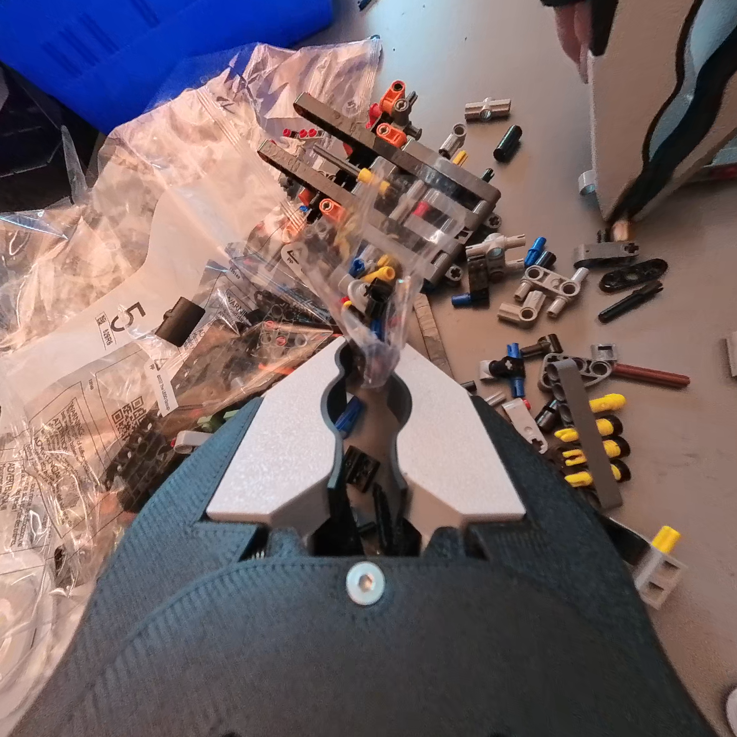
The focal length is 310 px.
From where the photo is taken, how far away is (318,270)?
145mm

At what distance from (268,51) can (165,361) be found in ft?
0.760

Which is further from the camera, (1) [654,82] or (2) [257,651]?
(1) [654,82]

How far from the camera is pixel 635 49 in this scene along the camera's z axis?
0.092 meters

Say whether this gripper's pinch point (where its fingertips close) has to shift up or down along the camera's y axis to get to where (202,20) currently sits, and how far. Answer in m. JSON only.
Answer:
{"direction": "up", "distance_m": 0.261}

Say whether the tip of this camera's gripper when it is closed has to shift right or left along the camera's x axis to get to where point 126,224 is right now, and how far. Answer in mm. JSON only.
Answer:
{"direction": "left", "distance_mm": 140}

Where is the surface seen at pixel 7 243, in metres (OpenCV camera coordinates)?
(-0.221, -0.076, 0.189)

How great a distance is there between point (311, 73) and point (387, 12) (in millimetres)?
99

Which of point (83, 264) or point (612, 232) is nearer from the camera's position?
point (612, 232)

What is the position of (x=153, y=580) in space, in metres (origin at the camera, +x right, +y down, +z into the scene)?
(-0.037, 0.036, 0.053)

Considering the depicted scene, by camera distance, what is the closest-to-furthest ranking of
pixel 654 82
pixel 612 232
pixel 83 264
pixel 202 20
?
1. pixel 654 82
2. pixel 612 232
3. pixel 83 264
4. pixel 202 20

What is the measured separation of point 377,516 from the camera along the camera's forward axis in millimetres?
135

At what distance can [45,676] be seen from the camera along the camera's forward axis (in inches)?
6.68

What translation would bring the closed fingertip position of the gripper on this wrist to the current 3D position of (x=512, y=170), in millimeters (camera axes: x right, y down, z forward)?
(77, -91, 14)

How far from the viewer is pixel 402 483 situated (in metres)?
0.070

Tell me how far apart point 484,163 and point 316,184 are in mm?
95

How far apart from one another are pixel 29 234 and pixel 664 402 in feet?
1.148

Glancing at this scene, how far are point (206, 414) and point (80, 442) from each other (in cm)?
6.5

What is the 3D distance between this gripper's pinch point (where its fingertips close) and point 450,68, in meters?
0.192

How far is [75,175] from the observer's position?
0.700ft

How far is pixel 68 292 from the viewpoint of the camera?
18.7 cm

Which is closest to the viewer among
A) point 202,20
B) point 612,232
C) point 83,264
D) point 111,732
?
point 111,732

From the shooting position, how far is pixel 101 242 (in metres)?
0.194

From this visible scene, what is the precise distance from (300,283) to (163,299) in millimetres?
81

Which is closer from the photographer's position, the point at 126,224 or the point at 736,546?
the point at 736,546

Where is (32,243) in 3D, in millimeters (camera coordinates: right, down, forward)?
(-212, -79, 194)

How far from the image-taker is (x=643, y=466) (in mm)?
115
